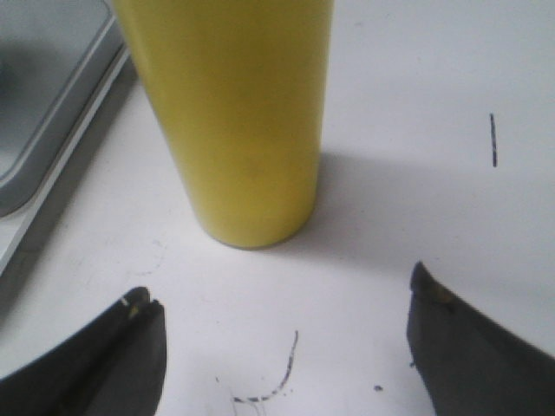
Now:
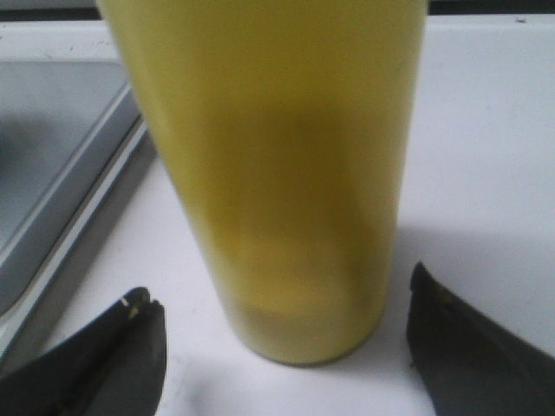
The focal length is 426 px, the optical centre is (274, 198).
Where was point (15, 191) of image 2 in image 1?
[21, 111]
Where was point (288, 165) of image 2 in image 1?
[236, 111]
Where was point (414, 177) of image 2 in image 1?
[349, 115]
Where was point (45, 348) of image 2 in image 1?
[54, 235]
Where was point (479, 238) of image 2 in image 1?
[389, 165]
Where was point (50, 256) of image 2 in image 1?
[54, 166]
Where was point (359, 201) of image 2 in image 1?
[284, 136]
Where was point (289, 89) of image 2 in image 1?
[236, 67]
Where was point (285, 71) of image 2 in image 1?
[233, 57]
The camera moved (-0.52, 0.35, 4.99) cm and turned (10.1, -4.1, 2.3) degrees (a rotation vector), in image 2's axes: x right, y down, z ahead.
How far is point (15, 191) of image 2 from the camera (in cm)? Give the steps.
In image 1: (21, 111)
Lens distortion: small
With the camera's turn undone = (21, 111) rotated by (-10.1, 4.1, -2.3) degrees = (63, 198)
Shift in x = 63 - 15 = 48 px
Pixels from centre = 63 - 274 = -211 px
Depth = (focal length * move right - pixels from centre * move ahead) / shift = (426 * (-0.52) - (-211) * 4.99) / 48 = (-221.52 - (-1052.89)) / 48 = 831.37 / 48 = 17.3 cm
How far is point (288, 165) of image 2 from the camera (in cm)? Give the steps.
In image 1: (236, 111)
Lens distortion: small
With the camera's turn undone = (236, 111) rotated by (-10.1, 4.1, -2.3) degrees = (265, 188)
Shift in x = 265 - 288 = -23 px
Pixels from centre = 265 - 274 = -9 px
Depth = (focal length * move right - pixels from centre * move ahead) / shift = (426 * (-0.52) - (-9) * 4.99) / (-23) = (-221.52 - (-44.91)) / (-23) = -176.61 / (-23) = 7.7 cm
